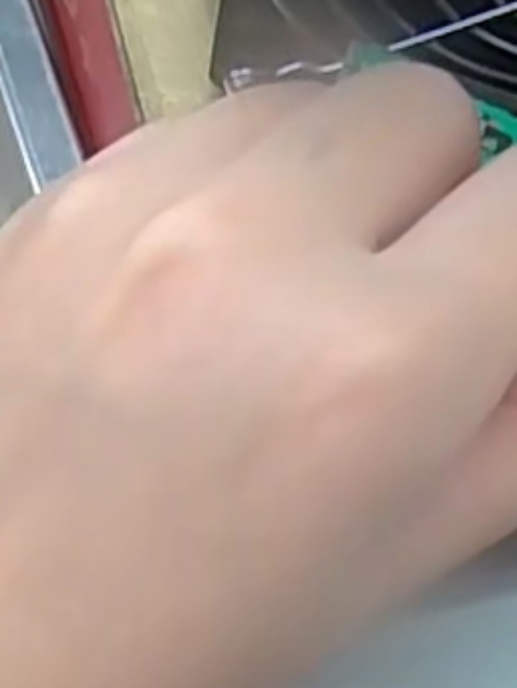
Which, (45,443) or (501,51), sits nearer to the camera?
(45,443)

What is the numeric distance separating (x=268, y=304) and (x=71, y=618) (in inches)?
1.70

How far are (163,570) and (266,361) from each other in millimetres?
27

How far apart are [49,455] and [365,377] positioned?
3.7 centimetres

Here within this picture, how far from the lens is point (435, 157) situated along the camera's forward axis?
0.147 metres

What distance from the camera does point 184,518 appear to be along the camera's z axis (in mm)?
130

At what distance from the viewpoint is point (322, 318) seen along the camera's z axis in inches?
4.88

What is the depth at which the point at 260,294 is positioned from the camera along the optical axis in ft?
0.408

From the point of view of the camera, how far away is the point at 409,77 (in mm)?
154

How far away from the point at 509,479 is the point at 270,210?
5.6 cm

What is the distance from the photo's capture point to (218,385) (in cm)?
12.5

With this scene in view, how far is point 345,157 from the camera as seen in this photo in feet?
0.457

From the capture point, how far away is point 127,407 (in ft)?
0.422

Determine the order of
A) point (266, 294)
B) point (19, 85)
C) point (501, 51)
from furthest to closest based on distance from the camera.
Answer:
point (19, 85) → point (501, 51) → point (266, 294)

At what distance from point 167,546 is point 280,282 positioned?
32 mm

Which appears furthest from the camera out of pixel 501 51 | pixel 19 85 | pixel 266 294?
pixel 19 85

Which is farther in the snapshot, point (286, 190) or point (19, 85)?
point (19, 85)

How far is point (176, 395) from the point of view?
4.98 inches

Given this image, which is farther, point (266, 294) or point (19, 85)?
point (19, 85)

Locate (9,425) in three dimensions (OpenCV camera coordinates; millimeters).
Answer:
(-29, 9, 134)

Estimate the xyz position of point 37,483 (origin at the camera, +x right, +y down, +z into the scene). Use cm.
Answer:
(-2.5, 1.6, 13.4)

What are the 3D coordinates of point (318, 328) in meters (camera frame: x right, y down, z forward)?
(0.006, -0.002, 0.124)
